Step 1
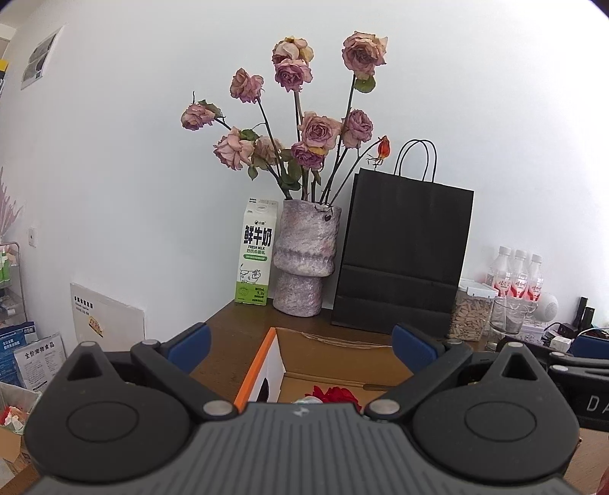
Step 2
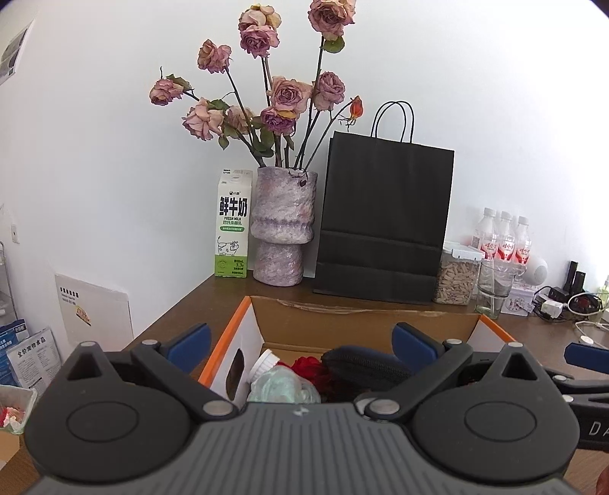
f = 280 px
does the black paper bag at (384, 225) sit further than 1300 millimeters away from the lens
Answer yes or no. No
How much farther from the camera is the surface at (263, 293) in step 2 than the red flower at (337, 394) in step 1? 292 millimeters
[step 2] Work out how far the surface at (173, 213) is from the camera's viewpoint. Around 699 millimeters
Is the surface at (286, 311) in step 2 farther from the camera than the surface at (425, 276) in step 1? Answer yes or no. No
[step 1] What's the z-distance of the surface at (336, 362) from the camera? Around 357 millimeters
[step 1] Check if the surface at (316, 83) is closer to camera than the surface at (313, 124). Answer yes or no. No
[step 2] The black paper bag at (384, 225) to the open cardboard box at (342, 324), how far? Around 266 millimeters
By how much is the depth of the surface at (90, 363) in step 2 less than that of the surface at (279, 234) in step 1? 552 millimeters
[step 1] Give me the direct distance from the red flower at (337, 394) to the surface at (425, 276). Around 370 millimeters
